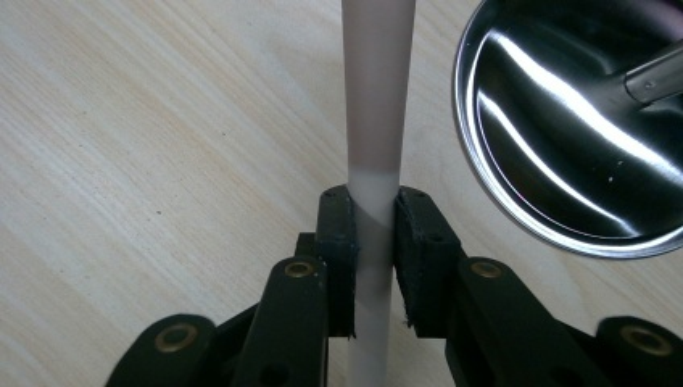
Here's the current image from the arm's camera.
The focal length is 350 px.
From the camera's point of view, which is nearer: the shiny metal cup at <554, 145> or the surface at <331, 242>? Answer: the surface at <331, 242>
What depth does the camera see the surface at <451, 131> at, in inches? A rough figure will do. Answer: approximately 6 in
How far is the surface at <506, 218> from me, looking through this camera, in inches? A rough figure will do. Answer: approximately 6 in
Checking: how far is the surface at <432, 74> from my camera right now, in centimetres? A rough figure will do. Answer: approximately 16 cm
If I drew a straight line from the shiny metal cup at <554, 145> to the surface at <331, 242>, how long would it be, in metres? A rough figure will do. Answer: approximately 0.13 m
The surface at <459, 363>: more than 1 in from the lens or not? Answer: yes
